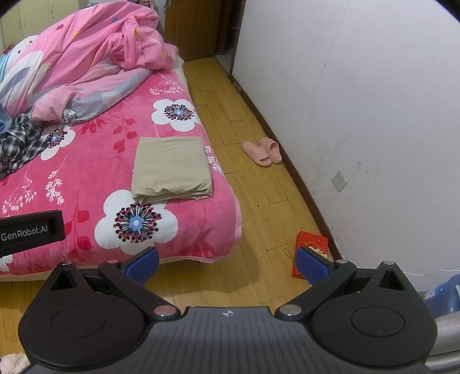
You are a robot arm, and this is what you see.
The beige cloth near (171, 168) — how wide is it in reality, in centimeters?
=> Probably around 22.7 centimeters.
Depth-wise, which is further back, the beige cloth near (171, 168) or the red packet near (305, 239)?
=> I think the red packet.
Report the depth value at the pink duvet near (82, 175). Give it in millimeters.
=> About 598 millimeters from the camera.
